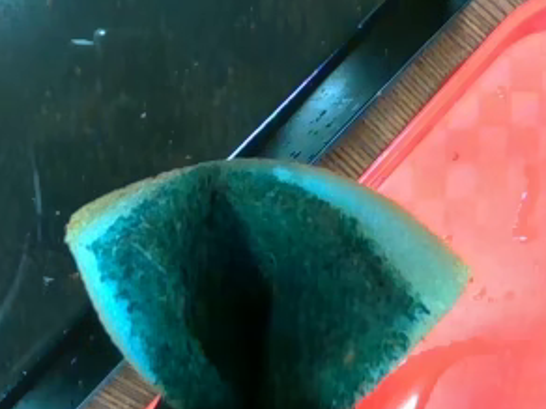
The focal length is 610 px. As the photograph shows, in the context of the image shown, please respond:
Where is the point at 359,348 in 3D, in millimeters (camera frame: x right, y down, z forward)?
(9, 15, 67)

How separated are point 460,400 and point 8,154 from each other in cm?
18.7

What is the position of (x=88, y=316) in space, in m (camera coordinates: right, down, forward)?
(-0.060, 0.036, 0.198)

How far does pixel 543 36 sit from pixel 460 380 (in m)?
0.13

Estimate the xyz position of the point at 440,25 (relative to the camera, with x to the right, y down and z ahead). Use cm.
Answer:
(4.6, -5.0, 16.5)

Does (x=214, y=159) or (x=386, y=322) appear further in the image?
(x=214, y=159)

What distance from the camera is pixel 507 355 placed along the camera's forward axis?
24.1 centimetres

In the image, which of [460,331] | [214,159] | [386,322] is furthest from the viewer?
[460,331]

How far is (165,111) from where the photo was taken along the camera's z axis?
7.51 inches

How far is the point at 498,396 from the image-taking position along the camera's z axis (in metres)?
0.24

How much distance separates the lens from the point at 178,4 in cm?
18.5

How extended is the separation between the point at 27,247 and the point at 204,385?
0.14 meters

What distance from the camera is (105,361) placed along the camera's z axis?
18.3cm

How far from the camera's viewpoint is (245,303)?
73mm

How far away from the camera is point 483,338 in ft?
0.78

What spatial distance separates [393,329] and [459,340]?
181mm

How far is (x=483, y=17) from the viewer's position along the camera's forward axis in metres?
0.21

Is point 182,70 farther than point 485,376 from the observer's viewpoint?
No

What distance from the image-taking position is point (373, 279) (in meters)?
0.07

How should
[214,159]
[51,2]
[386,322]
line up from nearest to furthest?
[386,322] → [51,2] → [214,159]

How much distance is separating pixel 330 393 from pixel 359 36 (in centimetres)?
15.3

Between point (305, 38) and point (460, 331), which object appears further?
point (460, 331)

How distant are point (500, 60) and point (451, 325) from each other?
99 millimetres
